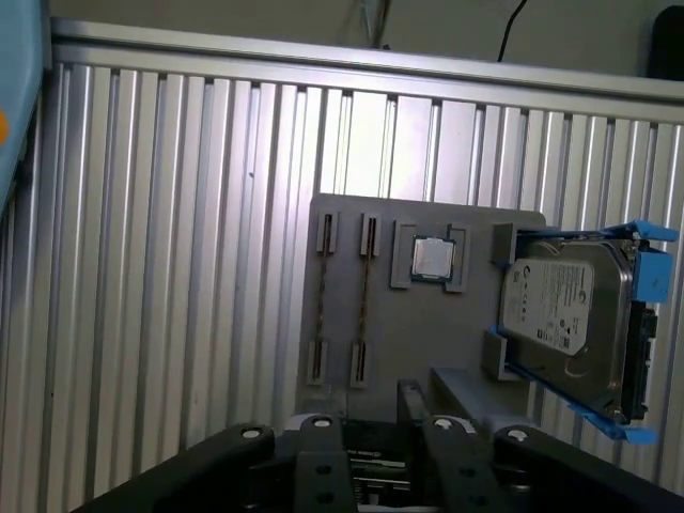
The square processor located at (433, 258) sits 14 inches from the camera.
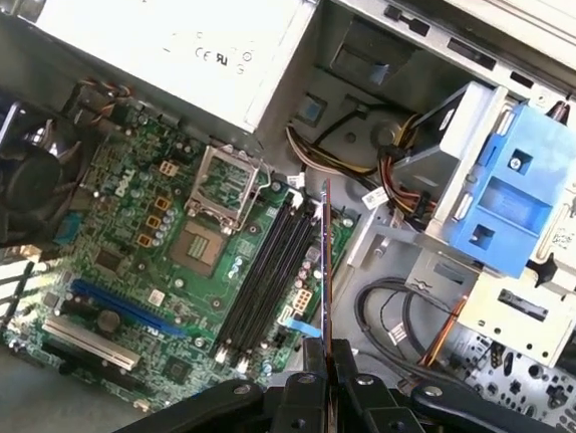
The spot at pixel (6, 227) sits 10 inches from the camera.
